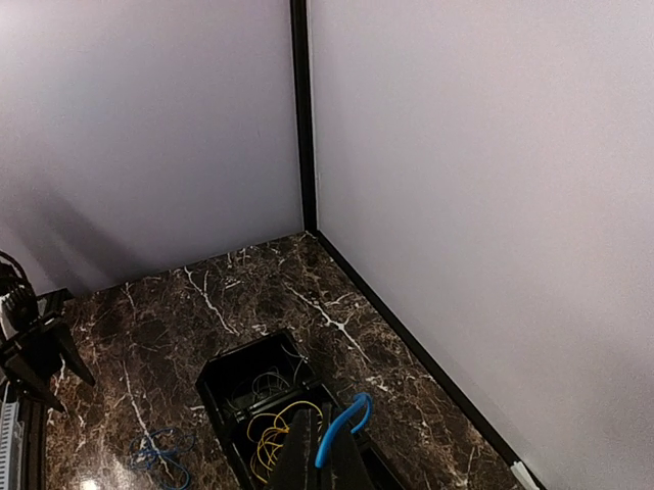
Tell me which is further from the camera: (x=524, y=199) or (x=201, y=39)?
(x=201, y=39)

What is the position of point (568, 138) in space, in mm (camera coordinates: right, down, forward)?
(253, -108, 279)

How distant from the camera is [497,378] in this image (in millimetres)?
458

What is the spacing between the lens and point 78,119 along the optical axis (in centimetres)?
60.6

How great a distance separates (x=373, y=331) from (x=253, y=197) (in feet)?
1.554

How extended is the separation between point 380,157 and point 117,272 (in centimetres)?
71.7

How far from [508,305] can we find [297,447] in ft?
1.422

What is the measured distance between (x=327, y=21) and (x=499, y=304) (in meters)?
0.627

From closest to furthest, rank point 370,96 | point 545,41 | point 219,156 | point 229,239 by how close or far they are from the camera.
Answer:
1. point 545,41
2. point 370,96
3. point 219,156
4. point 229,239

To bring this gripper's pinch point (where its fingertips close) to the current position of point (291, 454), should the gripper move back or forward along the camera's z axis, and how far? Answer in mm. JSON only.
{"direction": "back", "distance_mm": 25}

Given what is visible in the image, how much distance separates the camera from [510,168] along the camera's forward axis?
364 millimetres

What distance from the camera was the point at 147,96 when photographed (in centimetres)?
65.9

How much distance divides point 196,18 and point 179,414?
78.1cm

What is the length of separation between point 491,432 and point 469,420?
0.048 meters

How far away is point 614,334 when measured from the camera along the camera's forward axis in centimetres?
26.8

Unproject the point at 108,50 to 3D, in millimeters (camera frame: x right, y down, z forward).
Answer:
(-437, -409, 565)

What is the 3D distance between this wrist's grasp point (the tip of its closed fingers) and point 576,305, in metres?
0.363

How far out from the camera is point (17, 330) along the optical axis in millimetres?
293

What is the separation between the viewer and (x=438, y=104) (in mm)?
439

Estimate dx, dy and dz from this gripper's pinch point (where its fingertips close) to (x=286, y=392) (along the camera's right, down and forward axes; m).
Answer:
(-0.044, 0.157, 0.375)

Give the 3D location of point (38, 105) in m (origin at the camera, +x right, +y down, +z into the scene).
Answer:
(-0.598, -0.300, 0.543)

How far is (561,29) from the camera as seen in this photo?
9.37 inches

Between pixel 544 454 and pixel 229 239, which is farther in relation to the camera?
pixel 229 239

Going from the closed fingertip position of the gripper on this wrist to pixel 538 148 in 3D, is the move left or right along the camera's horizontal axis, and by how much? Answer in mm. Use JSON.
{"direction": "right", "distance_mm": 239}

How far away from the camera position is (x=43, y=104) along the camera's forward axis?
1.799 ft

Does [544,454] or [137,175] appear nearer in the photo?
[544,454]

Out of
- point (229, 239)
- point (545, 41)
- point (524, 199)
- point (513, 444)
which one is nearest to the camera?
point (545, 41)
